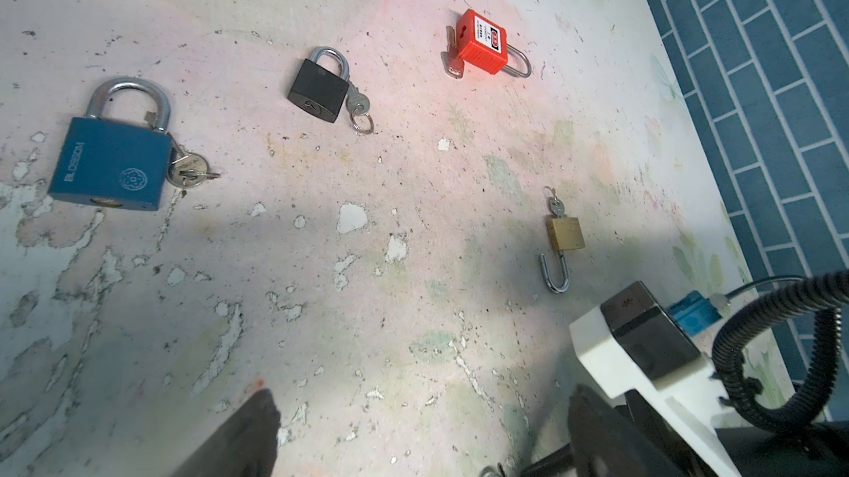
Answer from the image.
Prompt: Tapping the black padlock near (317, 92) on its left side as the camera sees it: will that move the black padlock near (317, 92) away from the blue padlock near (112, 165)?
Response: Yes.

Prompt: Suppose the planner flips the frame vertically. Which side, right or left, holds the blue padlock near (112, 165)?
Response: Left.

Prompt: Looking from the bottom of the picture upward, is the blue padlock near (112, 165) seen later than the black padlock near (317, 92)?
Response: No.

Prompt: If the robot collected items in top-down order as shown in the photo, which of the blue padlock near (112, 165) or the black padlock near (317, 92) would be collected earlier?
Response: The black padlock.

